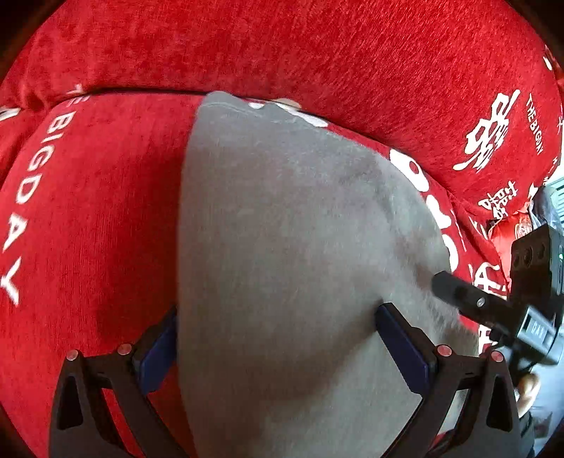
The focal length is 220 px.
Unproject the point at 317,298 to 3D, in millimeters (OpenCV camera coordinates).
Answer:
(18, 31, 109)

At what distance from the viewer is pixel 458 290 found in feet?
0.356

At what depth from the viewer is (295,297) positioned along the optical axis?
0.106m

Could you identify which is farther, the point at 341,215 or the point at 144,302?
the point at 341,215

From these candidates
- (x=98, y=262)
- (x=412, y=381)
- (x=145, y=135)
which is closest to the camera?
(x=412, y=381)

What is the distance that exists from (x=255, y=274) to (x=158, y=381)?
0.069 meters

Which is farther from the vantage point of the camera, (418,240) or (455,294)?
(418,240)

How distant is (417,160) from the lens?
278mm

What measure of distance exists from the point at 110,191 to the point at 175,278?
79mm

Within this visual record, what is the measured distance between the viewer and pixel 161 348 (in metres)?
0.073

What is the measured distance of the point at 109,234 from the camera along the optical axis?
0.104m

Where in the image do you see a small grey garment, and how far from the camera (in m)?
(282,246), 0.113 m

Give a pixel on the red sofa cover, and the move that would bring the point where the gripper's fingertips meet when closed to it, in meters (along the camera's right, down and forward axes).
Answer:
(105, 211), offset (-0.116, -0.053, -0.023)

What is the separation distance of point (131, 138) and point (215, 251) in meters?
0.130

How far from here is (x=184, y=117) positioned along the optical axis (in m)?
0.159

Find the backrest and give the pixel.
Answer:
(317,53)

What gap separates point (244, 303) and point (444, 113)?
0.960 ft

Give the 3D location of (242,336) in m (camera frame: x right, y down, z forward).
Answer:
(-0.019, 0.044, 0.091)

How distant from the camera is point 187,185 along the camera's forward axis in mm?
111

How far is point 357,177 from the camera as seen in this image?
0.516 ft
